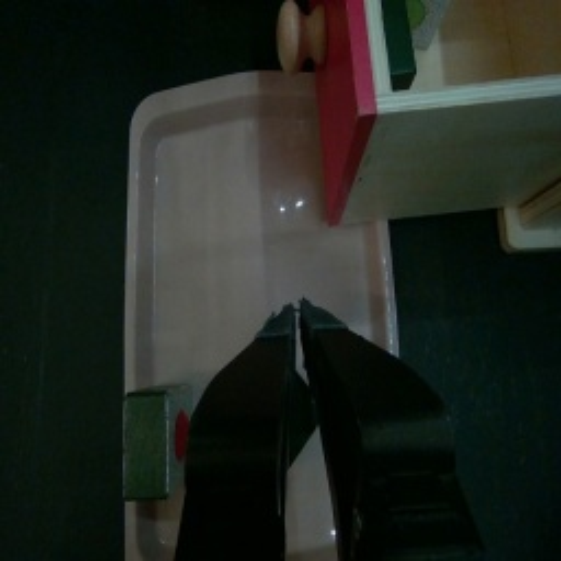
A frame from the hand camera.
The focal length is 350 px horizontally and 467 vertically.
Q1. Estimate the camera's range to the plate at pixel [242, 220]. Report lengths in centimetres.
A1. Estimated at 20.2 centimetres.

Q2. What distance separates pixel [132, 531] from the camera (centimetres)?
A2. Looks like 17.2 centimetres.

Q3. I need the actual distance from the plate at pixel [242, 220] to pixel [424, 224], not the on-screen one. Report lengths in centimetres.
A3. approx 10.7 centimetres

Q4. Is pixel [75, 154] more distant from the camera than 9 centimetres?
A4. Yes.

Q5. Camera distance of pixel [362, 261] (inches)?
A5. I'd estimate 7.7 inches.

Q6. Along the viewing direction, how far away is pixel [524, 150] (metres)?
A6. Its depth is about 0.136 metres.

